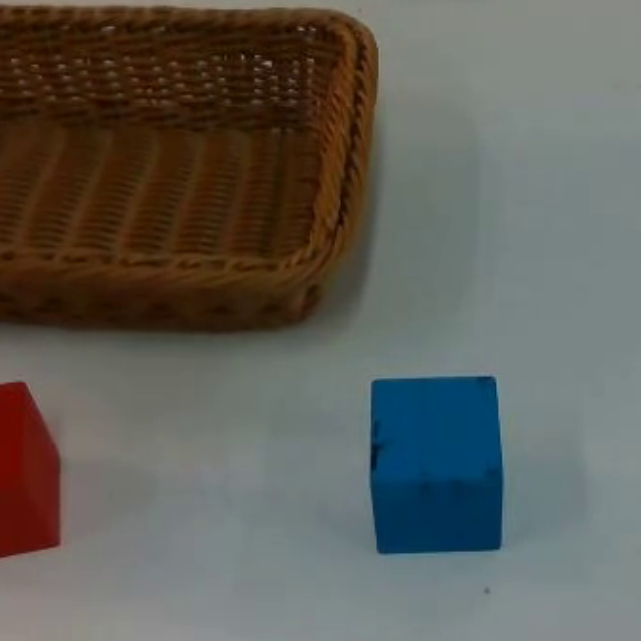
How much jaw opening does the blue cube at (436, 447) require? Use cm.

4.7cm

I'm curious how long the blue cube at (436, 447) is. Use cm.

6.7cm

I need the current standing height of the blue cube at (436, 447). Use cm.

5.1cm

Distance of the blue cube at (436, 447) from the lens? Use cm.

42.8cm

